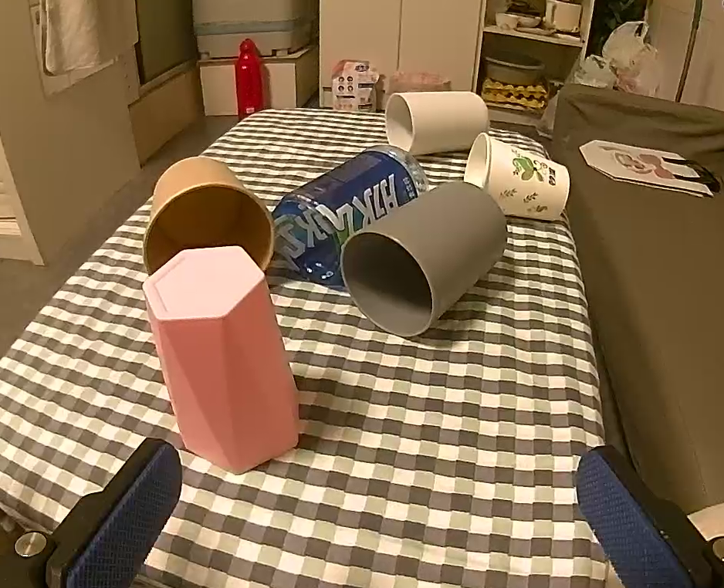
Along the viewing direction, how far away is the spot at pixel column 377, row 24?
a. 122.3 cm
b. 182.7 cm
b.
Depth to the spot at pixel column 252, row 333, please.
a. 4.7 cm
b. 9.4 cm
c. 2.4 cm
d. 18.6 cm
d.
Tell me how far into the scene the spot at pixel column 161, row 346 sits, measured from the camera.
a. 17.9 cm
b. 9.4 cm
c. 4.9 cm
a.
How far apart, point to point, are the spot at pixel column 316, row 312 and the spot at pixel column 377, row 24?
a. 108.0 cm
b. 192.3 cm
b.
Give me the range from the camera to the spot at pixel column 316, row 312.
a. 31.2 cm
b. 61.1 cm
a.
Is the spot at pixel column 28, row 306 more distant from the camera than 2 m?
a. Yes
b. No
b.
